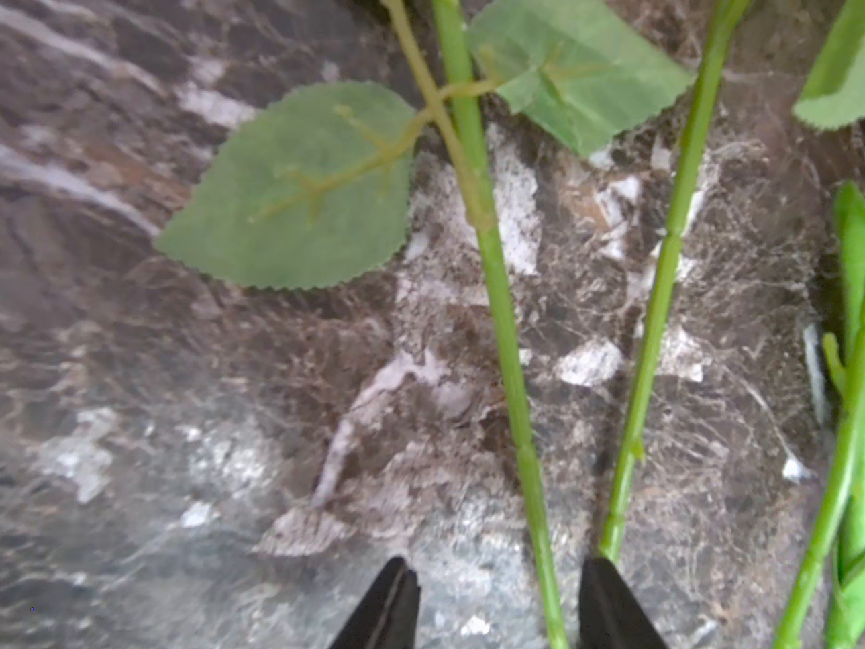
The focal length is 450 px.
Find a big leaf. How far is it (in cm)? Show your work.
Position in the image: (328, 133)
Edges: (202, 177), (408, 190)
Span in pixels = √((408 - 202)² + (190 - 177)²) = 206 px
Real span ≈ 3.8 cm
Distance = focal length × real span / span in pixels = 450 × 3.8 / 206 = 8.3 cm
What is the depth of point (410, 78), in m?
0.09
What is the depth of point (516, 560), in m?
0.12
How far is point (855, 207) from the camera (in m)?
0.11
